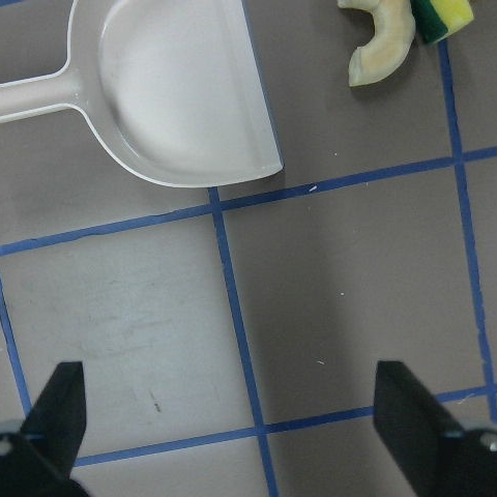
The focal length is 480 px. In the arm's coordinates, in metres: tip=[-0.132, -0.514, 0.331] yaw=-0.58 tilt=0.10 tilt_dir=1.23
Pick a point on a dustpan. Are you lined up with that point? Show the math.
Dustpan: at (158, 72)
Spot straight below the gripper: (223, 251)
Error right in the image ≈ -0.060 m
Error up in the image ≈ 0.174 m
Image right, in the arm's axes = (cos(yaw), sin(yaw)) = (cos(-0.58), sin(-0.58)) = (0.836, -0.548)
Image up, in the arm's axes = (-sin(yaw), cos(yaw)) = (0.548, 0.836)
Move = error right × image right + error up × image up = -0.060 × (0.836, -0.548) + 0.174 × (0.548, 0.836) = (0.045, 0.178) m
Target = tip + move = (-0.132, -0.514) + (0.045, 0.178) = (-0.087, -0.336) m
Length of the move = √(0.045² + 0.178²) = 0.184 m
Lined up (within 0.02 m)? 0.184 ≥ 0.02, so no
